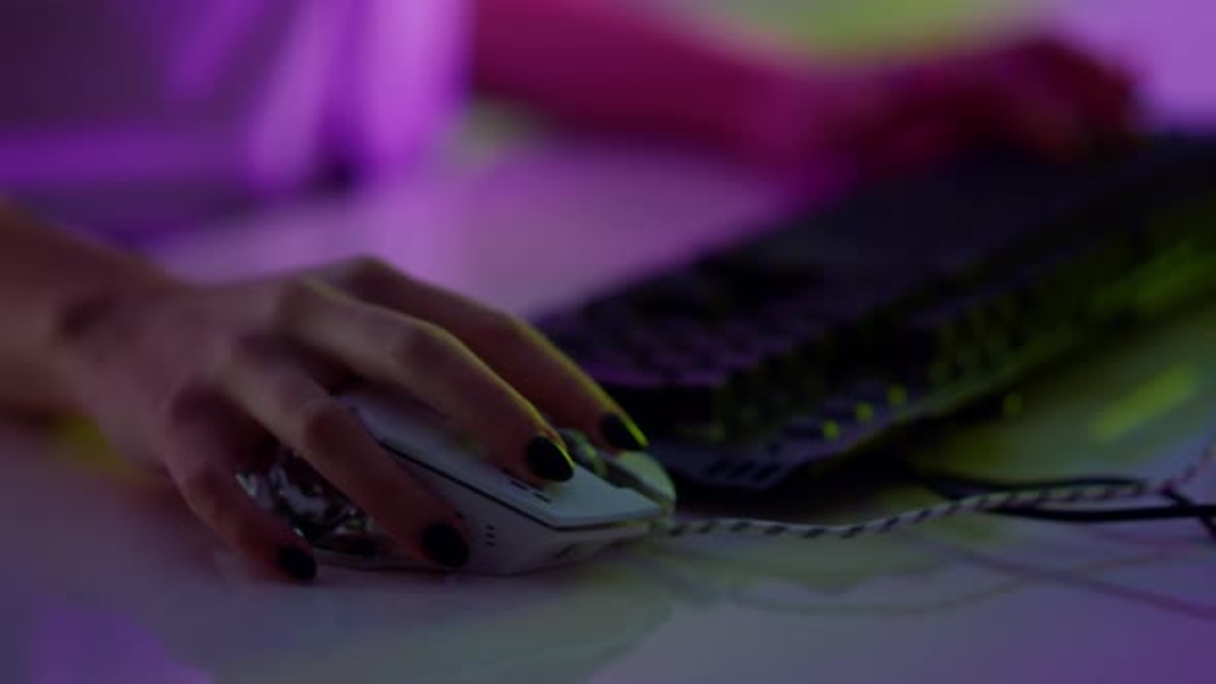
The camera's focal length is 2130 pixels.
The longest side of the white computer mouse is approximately 4.5 in.
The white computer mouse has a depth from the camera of 22.2 in.
